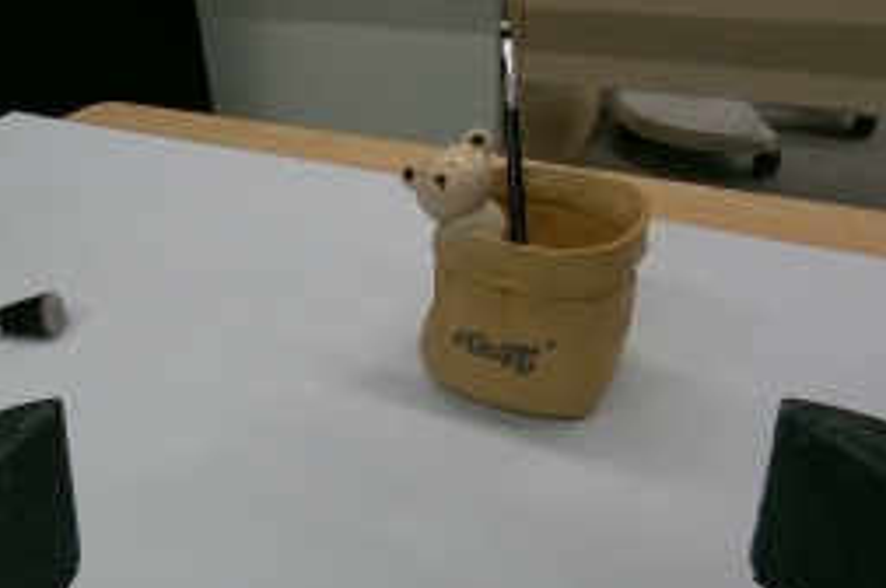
Operator: Estimate how far from the lens the thin brush at column 33, row 320 is. (in inches) Number only.
Robot: 14.8
Operator: What's the grasp width for the tan cup in inches? Number only.
Robot: 2.9
Operator: Determine the distance from the tan cup at column 534, row 302 to the thin brush at column 33, row 320. (in inches) Number only.
Robot: 9.7
